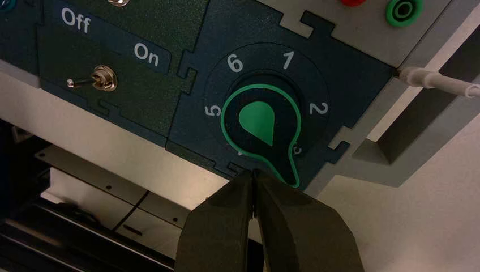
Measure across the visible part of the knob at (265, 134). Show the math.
Actual size ≈ 3.9 cm
Edge pixels: (222, 133), (298, 135)
Apparent size = √((298 - 222)² + (135 - 133)²) = 76 px
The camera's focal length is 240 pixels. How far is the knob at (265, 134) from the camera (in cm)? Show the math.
Distance = focal length × actual size / apparent size = 240 × 3.9 / 76 = 12.3 cm
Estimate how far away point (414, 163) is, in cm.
13.8
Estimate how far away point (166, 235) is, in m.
0.486
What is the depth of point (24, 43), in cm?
15.4
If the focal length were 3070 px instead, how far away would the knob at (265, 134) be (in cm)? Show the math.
Distance = focal length × actual size / apparent size = 3070 × 3.9 / 76 = 157.5 cm
